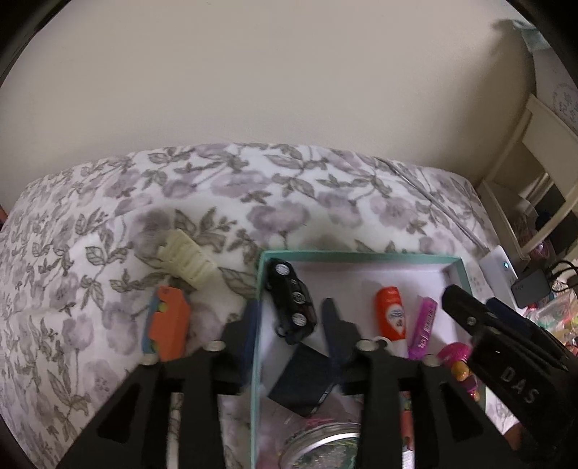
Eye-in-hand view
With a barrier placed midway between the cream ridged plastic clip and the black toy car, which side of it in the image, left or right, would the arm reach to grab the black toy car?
right
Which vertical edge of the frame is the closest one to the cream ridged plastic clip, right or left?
left
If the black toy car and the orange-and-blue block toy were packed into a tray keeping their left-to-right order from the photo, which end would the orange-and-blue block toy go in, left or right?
left
